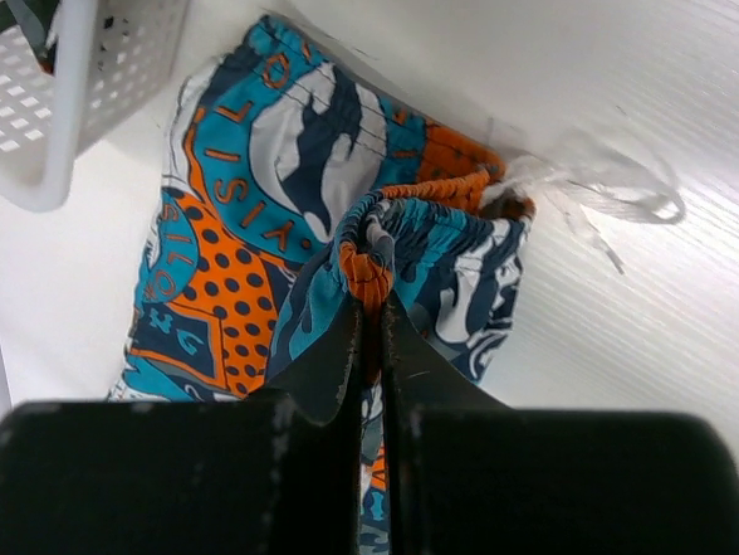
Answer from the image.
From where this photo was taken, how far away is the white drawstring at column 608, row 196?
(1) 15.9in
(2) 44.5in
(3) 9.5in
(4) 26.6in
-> (3) 9.5in
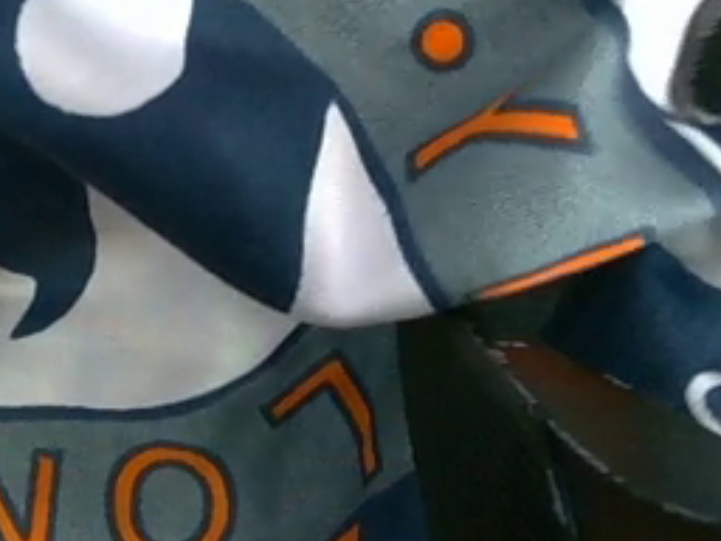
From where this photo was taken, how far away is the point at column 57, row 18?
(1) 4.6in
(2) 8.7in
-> (1) 4.6in
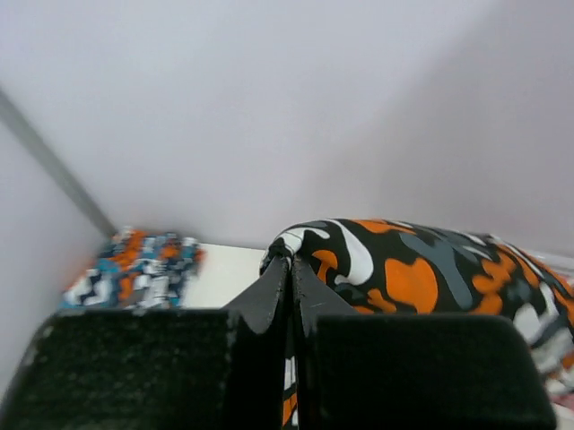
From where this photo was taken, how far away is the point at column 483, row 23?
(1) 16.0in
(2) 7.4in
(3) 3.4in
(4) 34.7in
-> (1) 16.0in
